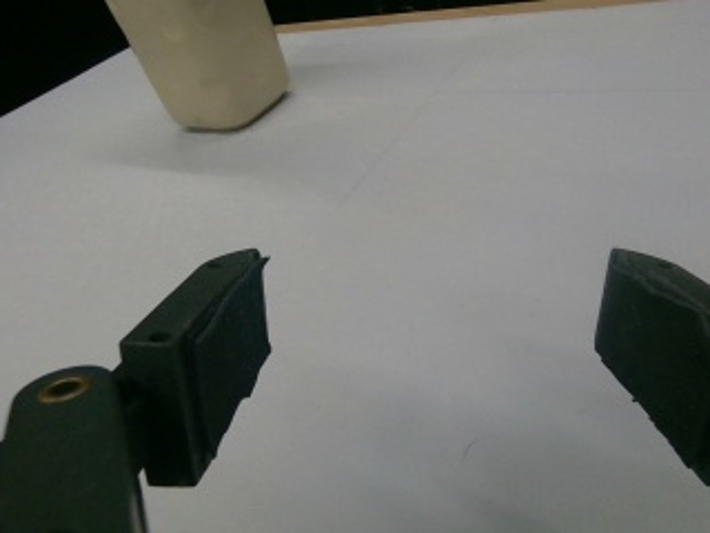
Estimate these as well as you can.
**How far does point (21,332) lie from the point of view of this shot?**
24.7 cm

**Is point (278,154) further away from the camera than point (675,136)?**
yep

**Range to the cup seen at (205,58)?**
32.5 cm

